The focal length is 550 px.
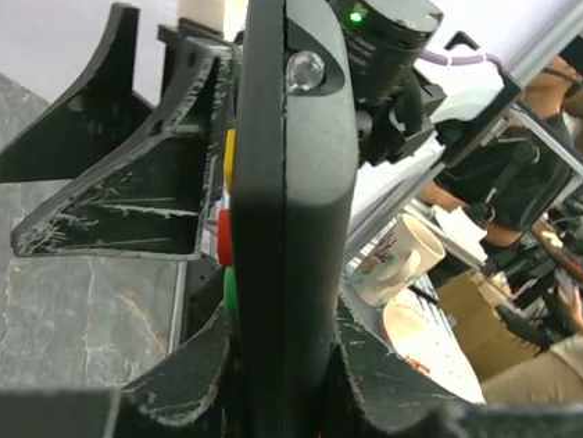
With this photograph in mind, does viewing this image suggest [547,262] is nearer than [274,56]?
No

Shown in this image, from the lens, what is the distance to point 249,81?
64 mm

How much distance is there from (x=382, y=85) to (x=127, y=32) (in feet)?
0.477

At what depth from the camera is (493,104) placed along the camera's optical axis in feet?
1.840

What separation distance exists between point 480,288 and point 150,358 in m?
2.556

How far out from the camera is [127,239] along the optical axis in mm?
255

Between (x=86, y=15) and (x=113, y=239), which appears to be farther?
(x=86, y=15)

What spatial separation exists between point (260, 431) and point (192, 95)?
6.67 inches

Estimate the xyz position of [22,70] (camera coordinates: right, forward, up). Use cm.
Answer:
(-34.7, 70.2, 19.2)

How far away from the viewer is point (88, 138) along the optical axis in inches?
12.43

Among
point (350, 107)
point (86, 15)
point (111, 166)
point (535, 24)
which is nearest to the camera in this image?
point (350, 107)

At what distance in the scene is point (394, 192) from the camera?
0.878 m

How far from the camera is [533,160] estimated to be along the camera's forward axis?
4.731 ft

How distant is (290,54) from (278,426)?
0.057 metres

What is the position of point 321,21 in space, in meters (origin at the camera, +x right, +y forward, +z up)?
(0.004, 0.073, 0.027)

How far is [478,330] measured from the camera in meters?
2.708

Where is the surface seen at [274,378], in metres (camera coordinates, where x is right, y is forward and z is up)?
(-0.003, 0.078, -0.023)

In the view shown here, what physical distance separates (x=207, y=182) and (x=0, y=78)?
546mm

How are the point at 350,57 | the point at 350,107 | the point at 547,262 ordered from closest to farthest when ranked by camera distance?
the point at 350,107 → the point at 350,57 → the point at 547,262

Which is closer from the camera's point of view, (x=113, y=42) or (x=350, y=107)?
(x=350, y=107)

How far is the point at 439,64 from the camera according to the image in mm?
443

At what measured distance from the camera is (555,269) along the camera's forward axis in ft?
9.919

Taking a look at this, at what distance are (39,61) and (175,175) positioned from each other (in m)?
0.554
